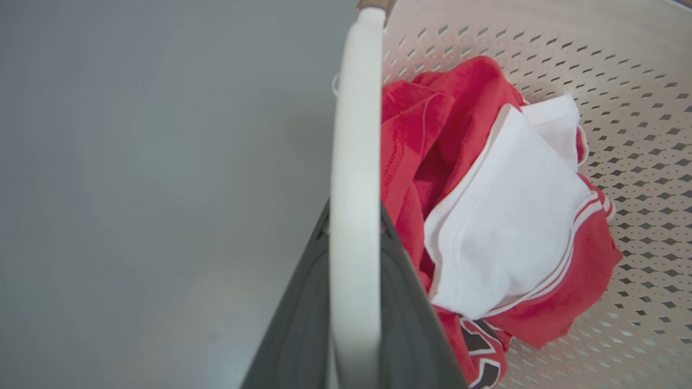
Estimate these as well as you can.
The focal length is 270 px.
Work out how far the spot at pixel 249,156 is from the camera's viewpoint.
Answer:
9 inches.
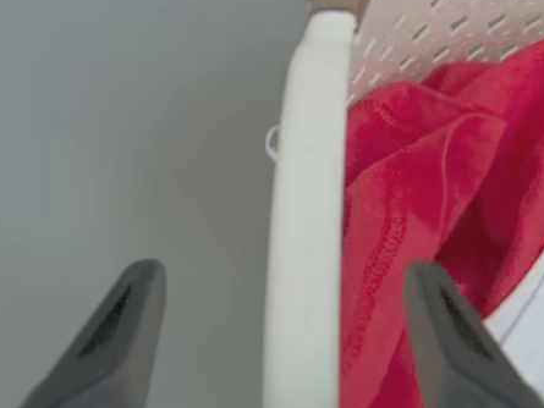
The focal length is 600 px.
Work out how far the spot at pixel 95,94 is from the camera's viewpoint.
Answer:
10 inches.
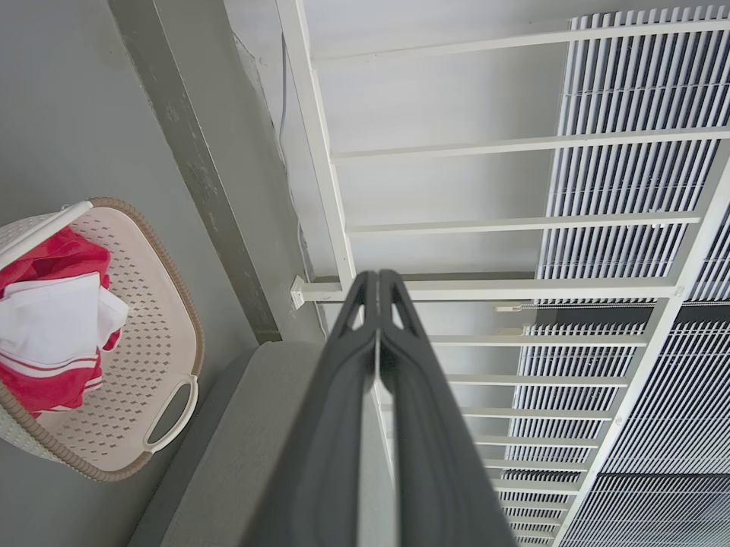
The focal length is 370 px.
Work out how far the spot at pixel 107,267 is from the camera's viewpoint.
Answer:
19 inches.
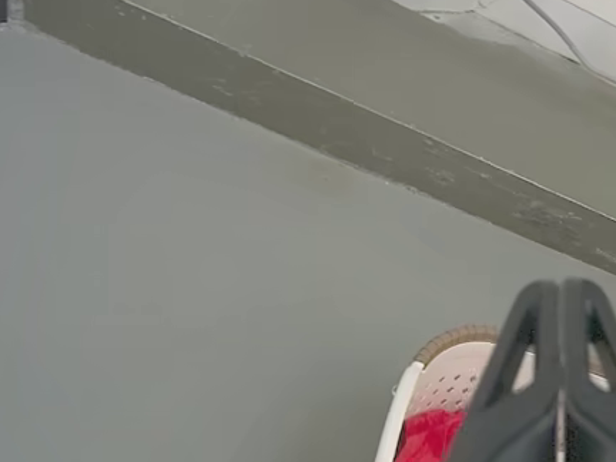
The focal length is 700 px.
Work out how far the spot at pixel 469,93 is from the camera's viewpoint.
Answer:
32 inches.
